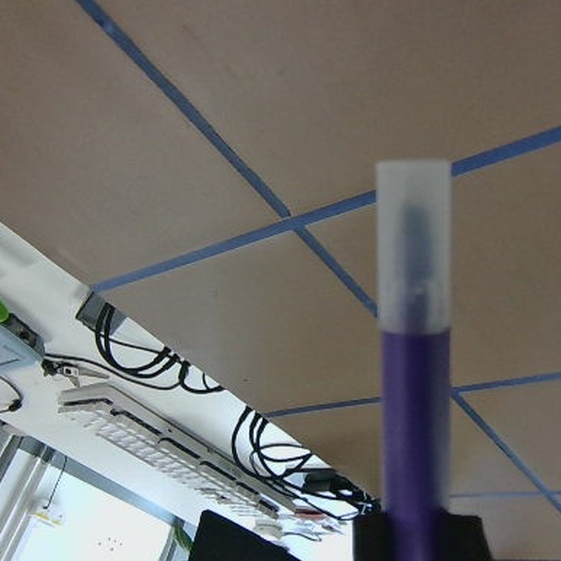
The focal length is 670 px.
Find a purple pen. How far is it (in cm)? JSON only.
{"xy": [415, 197], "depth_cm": 13.9}
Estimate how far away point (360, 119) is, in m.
0.390
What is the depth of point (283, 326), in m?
0.591
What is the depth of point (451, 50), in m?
0.342
